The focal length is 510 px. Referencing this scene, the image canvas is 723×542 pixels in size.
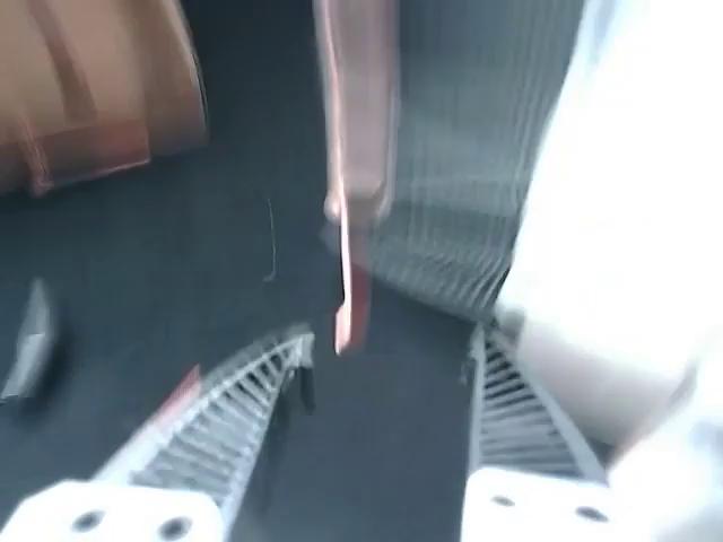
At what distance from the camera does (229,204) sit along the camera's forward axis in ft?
1.00

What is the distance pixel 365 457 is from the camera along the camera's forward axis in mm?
236

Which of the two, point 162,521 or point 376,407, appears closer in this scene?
point 162,521

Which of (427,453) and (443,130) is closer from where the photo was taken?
(427,453)

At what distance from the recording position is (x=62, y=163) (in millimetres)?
315

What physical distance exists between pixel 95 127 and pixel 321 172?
0.14 metres

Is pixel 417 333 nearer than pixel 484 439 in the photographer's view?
No

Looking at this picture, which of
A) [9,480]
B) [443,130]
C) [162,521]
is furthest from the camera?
[443,130]

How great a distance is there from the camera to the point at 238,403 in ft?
0.33

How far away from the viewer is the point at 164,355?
10.19 inches

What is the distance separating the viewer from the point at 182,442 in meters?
0.09

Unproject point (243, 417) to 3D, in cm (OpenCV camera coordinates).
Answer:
(-2.2, 2.7, 9.7)

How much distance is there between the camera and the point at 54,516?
7.2 cm

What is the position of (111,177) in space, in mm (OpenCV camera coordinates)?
(-153, -60, 315)

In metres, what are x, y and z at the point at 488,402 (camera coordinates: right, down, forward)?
(0.026, 0.025, 0.102)

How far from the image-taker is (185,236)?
0.29 metres

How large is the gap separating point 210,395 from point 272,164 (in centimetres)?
24.0

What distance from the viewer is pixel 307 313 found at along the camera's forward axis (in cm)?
27.1

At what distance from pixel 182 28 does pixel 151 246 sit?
0.455 ft

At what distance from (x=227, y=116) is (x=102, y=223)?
0.350 ft

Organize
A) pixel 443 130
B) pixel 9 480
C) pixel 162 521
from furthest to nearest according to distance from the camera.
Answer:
pixel 443 130
pixel 9 480
pixel 162 521

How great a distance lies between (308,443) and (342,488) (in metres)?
0.03

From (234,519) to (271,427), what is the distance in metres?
0.02
